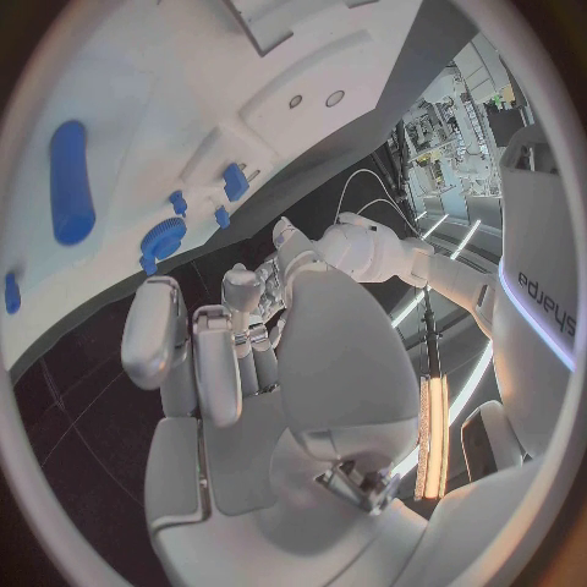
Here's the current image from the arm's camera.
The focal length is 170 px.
I'm trying to figure out if the surface at <280, 192> or the surface at <270, 118> is closer to the camera. Which?
A. the surface at <270, 118> B. the surface at <280, 192>
A. the surface at <270, 118>

Using depth, how far is the surface at <280, 192> from the surface at <247, 173>?
A. 43.5 cm B. 22.3 cm
B. 22.3 cm

I need to know: is the surface at <343, 126> over 9 cm from the camera?
A. No B. Yes
B. Yes

